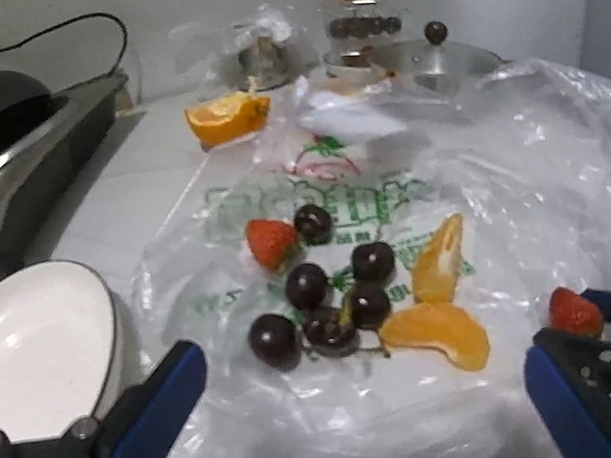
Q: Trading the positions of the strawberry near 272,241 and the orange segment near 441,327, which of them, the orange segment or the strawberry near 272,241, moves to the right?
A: The strawberry
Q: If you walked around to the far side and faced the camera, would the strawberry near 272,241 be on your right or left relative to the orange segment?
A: Right
